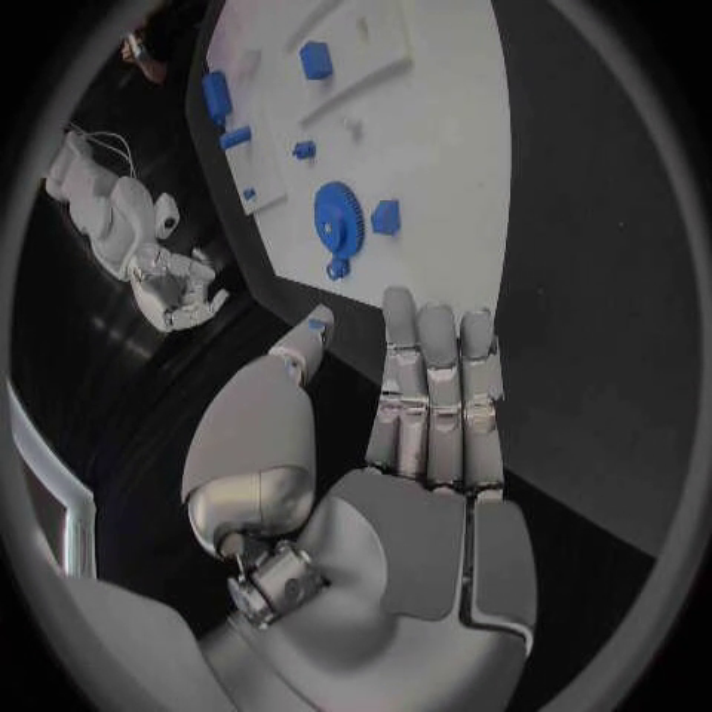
**Relative to the point at (402,254), how far back does the point at (374,289) sit? (Unit: inches) Number only.**
1.9

